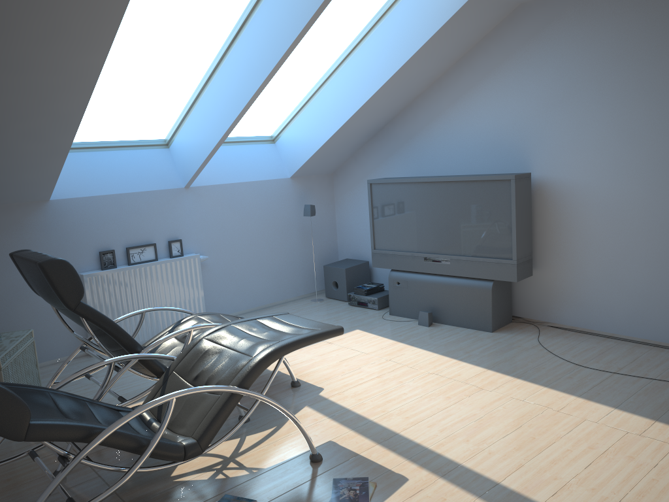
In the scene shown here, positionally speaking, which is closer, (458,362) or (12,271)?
(458,362)

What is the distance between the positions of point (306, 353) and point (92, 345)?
1975 millimetres

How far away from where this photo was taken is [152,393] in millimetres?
3363

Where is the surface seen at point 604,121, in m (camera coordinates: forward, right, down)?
(4.77, 2.23, -1.07)

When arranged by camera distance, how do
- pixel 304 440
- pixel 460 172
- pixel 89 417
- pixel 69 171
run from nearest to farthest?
pixel 89 417 < pixel 304 440 < pixel 69 171 < pixel 460 172

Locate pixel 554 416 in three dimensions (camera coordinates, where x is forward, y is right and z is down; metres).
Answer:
(3.65, 1.39, 1.04)

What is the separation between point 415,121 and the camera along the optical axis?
6266mm

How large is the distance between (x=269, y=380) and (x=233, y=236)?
3587mm

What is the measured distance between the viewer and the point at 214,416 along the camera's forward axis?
2.91 meters

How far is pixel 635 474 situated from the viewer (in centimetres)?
296

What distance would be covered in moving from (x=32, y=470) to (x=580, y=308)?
14.5 feet

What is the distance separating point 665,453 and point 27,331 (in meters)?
4.50

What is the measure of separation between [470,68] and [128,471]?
4699 mm

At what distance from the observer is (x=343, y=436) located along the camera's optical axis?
357 centimetres

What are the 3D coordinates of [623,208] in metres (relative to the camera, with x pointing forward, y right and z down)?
(4.77, 2.38, -0.35)

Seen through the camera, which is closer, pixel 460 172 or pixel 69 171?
pixel 69 171

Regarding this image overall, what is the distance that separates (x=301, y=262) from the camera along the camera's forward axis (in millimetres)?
7190

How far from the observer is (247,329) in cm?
358

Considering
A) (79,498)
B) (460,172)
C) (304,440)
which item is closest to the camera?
(79,498)

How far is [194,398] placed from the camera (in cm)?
316

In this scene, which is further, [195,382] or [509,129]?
[509,129]

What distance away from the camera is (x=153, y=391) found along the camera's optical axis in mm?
3374

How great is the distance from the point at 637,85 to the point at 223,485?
418cm
